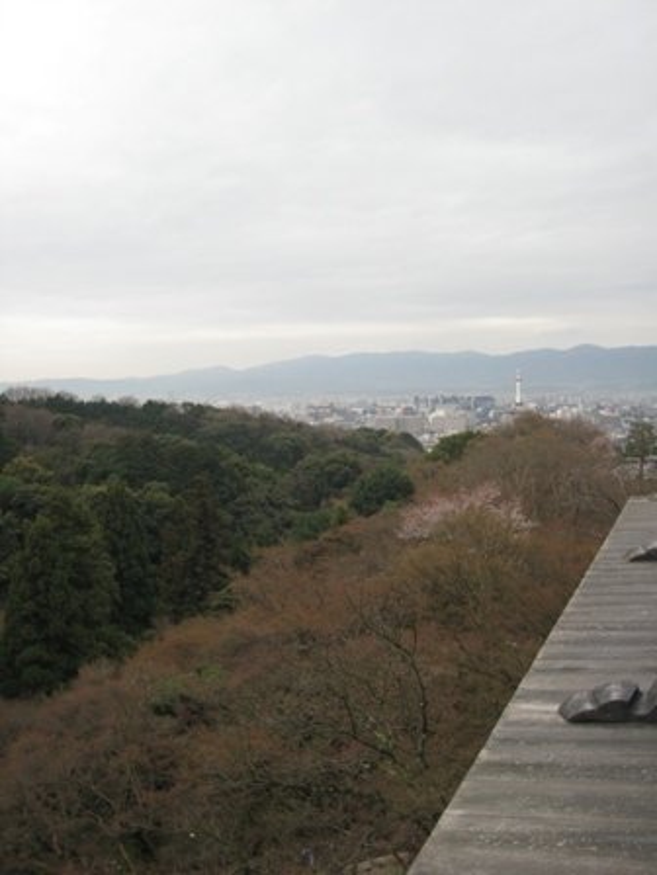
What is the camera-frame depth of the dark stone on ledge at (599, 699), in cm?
299.6
